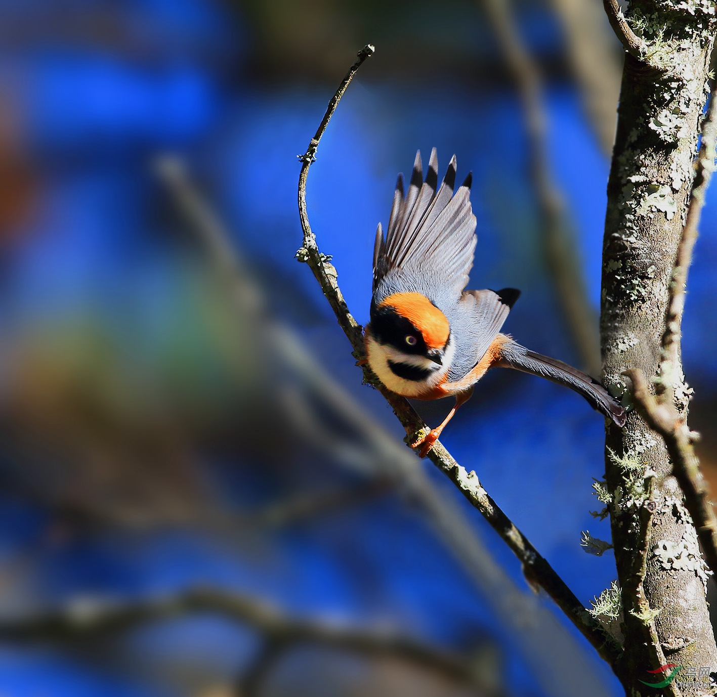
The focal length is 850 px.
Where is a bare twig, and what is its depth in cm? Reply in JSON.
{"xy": [438, 449], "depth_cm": 21.7}
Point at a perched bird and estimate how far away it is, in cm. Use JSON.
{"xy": [440, 307], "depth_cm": 25.6}
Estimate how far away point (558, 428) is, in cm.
32.3
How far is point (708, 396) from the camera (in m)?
0.304
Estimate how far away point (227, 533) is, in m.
0.328
